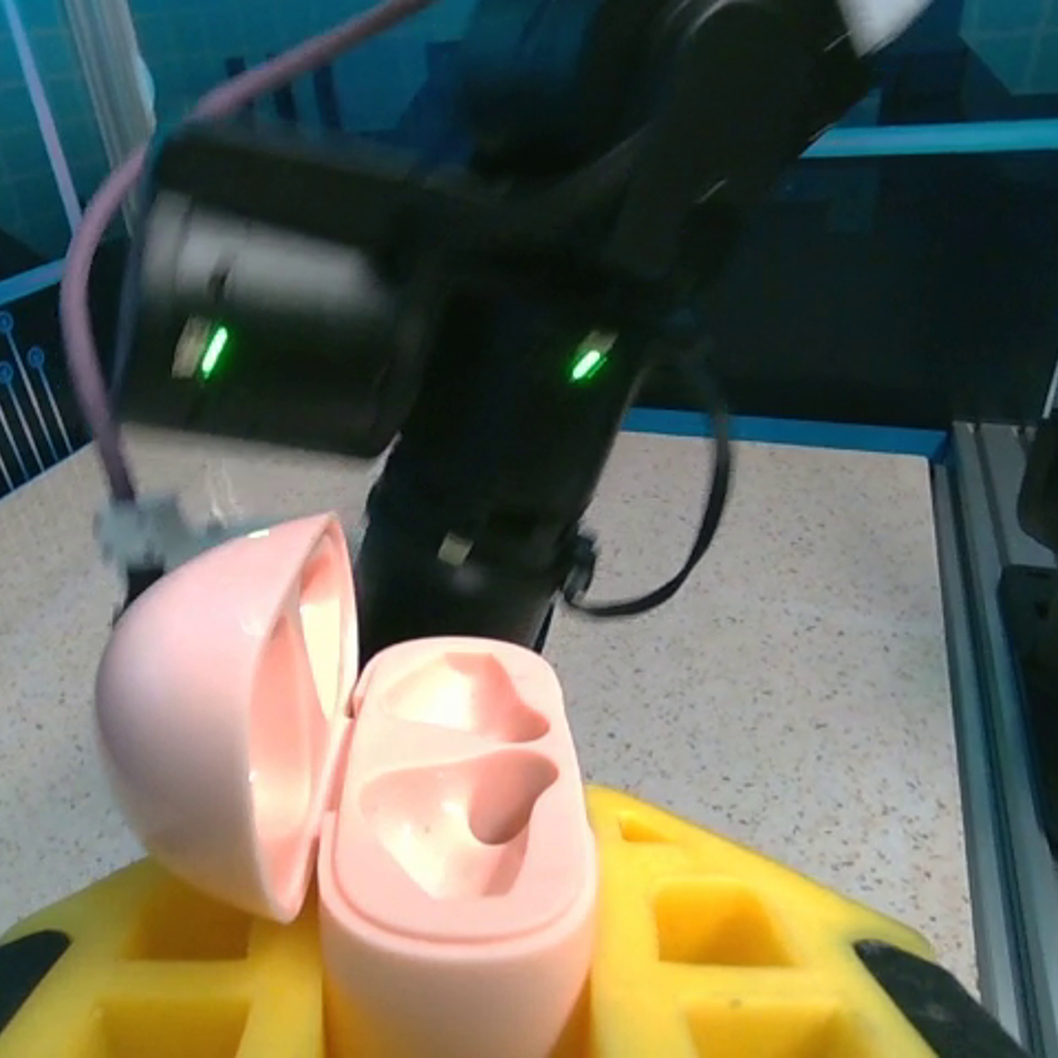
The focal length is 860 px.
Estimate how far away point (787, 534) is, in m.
0.557
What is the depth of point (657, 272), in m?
0.175
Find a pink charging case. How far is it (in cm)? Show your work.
Pixel: (428, 776)
Edges: (178, 569), (574, 1007)
Size in pixels = sqrt((574 - 178)^2 + (1007 - 569)^2) = 590 px
Real size ≈ 4.2 cm
Distance = focal length * real size / size in pixels = 860 * 4.2 / 590 = 6.1 cm
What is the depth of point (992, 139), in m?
0.570
